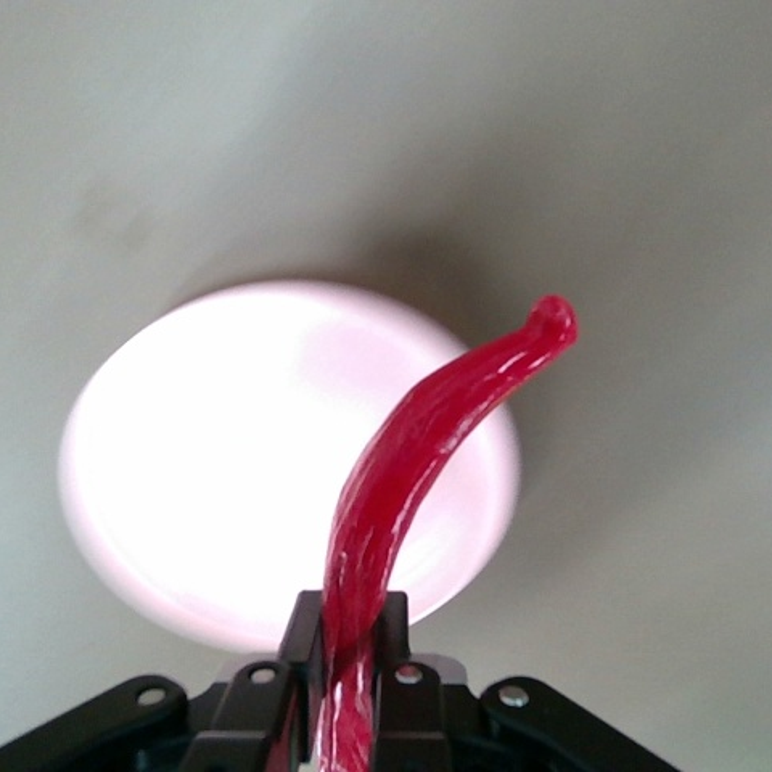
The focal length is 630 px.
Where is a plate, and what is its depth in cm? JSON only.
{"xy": [192, 483], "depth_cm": 29.8}
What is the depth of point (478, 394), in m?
0.14
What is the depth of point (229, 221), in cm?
25.1
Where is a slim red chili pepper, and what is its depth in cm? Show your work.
Position in the image: (415, 467)
Opposite edges: (309, 728), (494, 340)
Apparent size = √((494 − 309)² + (728 − 340)²) = 430 px
True size ≈ 9.4 cm
Distance from the camera = focal length × true size / apparent size = 630 × 9.4 / 430 = 13.8 cm
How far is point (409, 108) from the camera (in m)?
0.23
